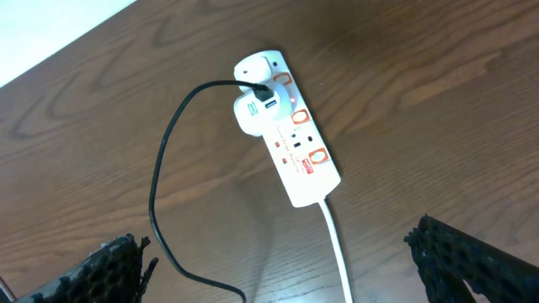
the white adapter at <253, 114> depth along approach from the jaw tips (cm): 23.5
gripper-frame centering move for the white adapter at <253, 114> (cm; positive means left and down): [1.7, 2.3]
